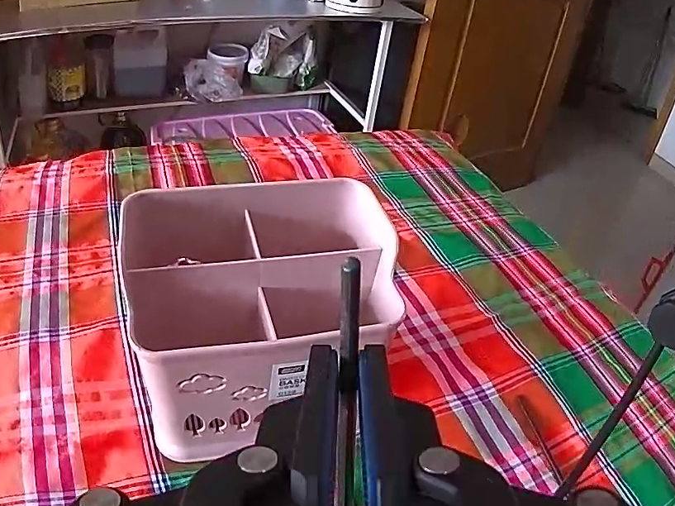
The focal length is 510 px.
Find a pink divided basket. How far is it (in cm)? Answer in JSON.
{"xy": [230, 274], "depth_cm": 27.0}
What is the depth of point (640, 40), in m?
3.233
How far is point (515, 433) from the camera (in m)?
0.338
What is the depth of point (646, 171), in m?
2.578
